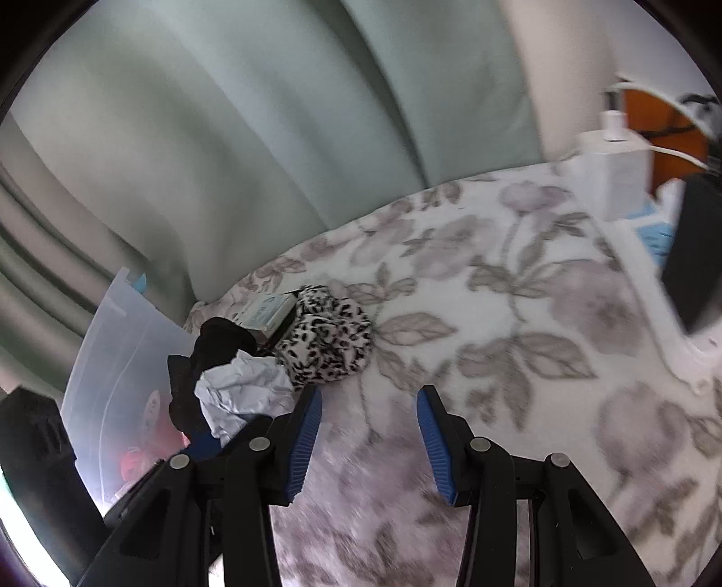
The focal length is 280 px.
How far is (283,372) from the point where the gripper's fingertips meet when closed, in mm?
53

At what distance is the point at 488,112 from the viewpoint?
0.560 feet

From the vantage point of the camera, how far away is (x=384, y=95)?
15.9 centimetres

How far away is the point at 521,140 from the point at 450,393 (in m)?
0.237

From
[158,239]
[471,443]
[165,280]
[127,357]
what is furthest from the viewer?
[165,280]

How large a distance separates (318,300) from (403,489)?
13.6cm

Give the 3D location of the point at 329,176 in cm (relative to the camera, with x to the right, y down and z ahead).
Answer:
(-3.1, -12.4, 22.1)

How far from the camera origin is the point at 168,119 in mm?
152

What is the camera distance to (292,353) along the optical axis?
0.168 metres

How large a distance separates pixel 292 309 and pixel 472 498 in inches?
8.33

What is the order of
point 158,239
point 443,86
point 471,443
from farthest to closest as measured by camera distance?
point 158,239, point 443,86, point 471,443

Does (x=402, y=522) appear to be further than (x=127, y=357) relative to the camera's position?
No

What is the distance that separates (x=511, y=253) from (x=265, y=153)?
0.723 feet

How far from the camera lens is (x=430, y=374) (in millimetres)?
161

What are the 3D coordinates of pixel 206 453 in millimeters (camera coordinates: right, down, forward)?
(-102, 88, 143)

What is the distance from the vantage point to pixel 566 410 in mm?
107

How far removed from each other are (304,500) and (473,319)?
6.44 inches

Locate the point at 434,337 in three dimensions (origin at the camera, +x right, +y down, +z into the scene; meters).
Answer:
(0.044, 0.013, 0.173)

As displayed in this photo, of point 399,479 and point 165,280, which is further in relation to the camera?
point 165,280

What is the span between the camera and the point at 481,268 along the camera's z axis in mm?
180

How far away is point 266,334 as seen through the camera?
22.5cm

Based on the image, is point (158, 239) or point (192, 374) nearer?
point (192, 374)

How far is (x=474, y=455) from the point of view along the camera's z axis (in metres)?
0.070

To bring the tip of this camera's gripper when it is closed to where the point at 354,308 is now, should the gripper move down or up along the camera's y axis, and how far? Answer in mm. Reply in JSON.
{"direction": "up", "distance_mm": 43}

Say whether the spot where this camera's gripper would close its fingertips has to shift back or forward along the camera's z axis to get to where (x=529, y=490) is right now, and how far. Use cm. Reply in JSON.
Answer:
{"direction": "back", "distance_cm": 6.9}

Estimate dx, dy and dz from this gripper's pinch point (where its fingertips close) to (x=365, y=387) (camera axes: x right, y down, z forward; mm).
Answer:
(-1, 10, 51)

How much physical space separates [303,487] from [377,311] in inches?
5.49
